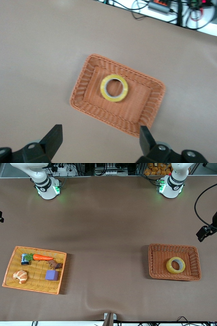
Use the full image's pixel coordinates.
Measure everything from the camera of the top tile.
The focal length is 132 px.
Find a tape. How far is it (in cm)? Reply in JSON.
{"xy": [115, 99], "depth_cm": 56.1}
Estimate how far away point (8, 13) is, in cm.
64.9
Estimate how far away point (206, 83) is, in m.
0.569
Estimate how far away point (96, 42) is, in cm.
61.1
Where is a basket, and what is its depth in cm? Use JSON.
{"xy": [92, 102], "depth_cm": 60.0}
